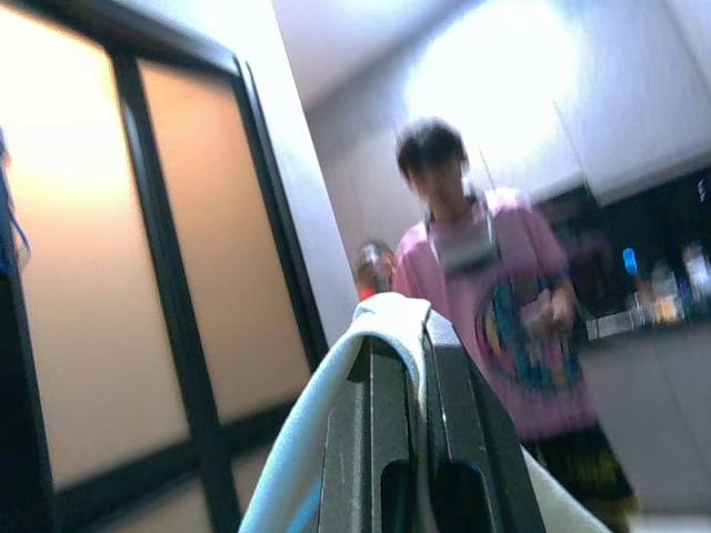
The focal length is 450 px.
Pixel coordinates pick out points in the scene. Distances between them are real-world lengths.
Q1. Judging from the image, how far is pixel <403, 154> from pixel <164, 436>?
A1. 36.1 in.

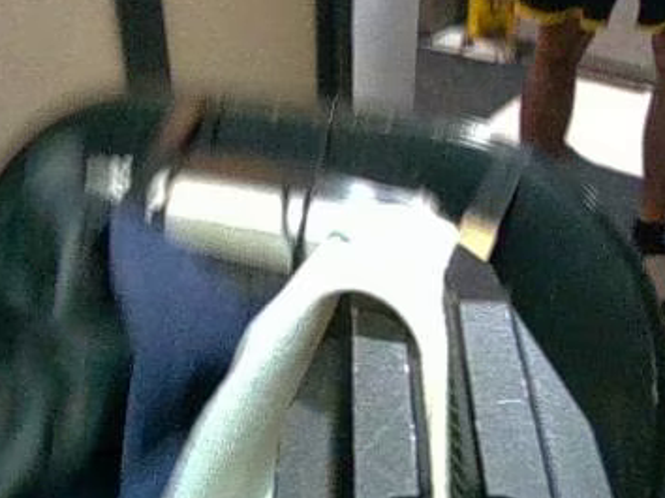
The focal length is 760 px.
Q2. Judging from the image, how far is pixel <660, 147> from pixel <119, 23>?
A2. 32.4 in.

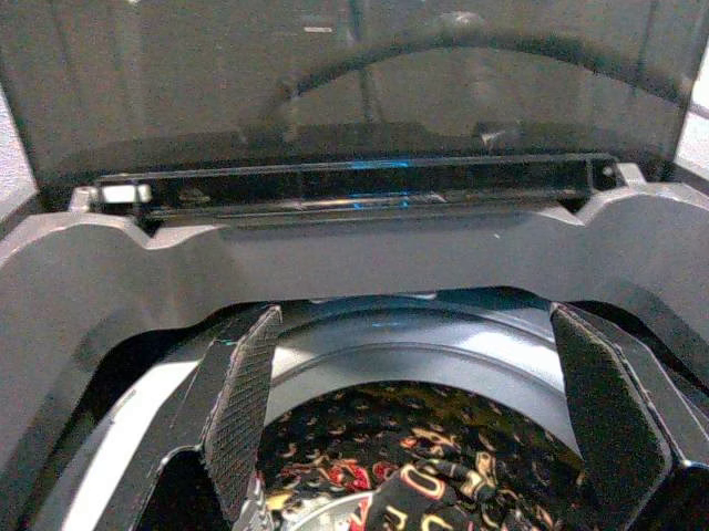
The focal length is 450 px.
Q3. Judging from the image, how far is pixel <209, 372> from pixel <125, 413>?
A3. 9.5 in.

